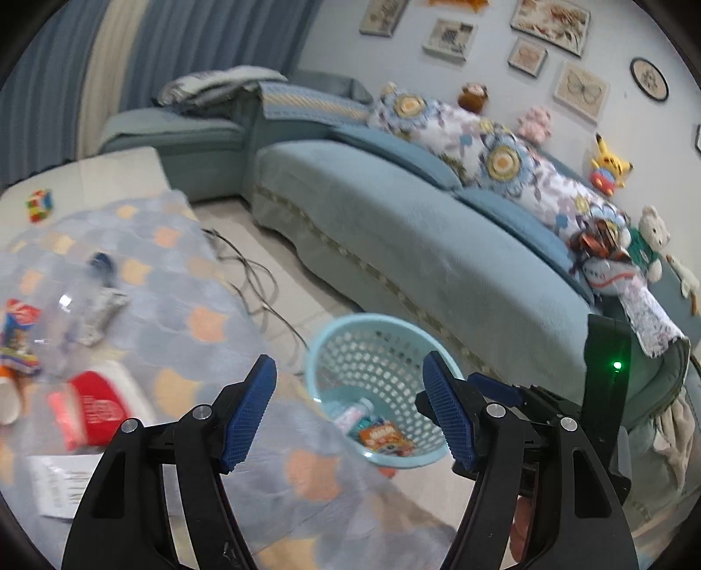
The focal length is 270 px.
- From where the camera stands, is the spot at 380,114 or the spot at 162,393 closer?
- The spot at 162,393.
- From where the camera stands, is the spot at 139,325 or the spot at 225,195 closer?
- The spot at 139,325.
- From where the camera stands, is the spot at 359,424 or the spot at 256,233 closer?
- The spot at 359,424.
